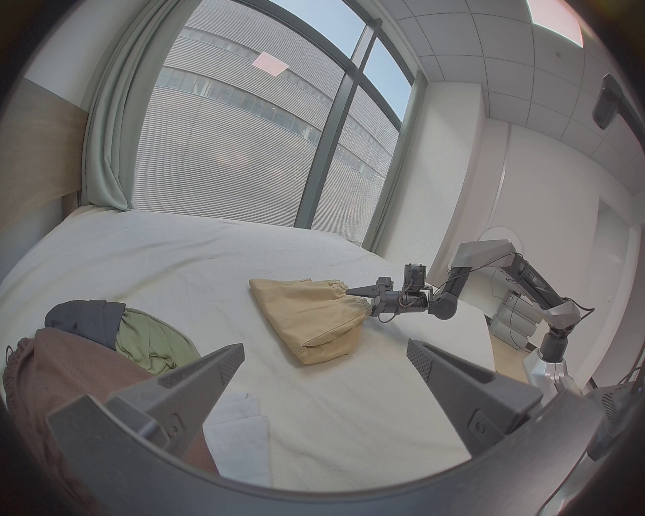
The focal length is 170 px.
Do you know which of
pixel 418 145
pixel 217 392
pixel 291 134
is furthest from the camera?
pixel 418 145

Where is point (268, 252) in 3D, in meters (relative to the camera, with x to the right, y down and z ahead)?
(-0.221, -0.024, 0.702)

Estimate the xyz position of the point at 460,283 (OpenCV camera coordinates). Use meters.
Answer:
(0.315, 0.058, 0.334)

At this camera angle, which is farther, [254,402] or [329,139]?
[329,139]

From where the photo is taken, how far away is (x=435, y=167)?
168.9 cm

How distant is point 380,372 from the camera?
0.985 feet

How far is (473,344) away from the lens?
471 millimetres

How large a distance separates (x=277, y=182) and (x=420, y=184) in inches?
64.14

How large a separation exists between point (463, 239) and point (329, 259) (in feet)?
7.651

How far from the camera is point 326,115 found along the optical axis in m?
1.269

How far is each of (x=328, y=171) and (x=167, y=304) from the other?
1470mm

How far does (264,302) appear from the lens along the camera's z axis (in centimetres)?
36.3

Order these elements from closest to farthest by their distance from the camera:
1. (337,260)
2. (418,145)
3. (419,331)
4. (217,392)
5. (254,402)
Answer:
(217,392) < (254,402) < (419,331) < (337,260) < (418,145)

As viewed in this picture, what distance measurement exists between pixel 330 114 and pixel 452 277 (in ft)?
5.360

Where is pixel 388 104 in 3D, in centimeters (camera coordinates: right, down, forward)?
(78.4, -182.7, 156.8)

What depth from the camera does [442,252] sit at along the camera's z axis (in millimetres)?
1968

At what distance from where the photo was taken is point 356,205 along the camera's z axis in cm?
188.6

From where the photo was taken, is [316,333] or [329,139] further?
[329,139]

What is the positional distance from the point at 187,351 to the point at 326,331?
0.235 meters

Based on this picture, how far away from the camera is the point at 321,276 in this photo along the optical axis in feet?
2.126

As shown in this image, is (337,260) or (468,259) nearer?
(468,259)

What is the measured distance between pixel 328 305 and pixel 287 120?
1.377 meters

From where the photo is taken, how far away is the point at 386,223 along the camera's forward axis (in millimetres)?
2100
